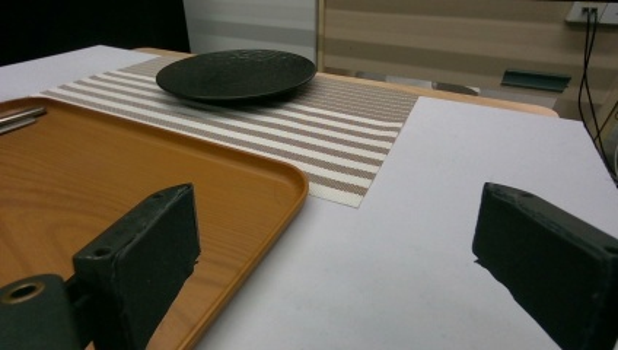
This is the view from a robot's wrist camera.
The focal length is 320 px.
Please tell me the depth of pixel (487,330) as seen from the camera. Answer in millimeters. roughly 154 mm
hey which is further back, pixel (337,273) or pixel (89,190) pixel (89,190)
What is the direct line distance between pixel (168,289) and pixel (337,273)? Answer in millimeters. roughly 121 mm
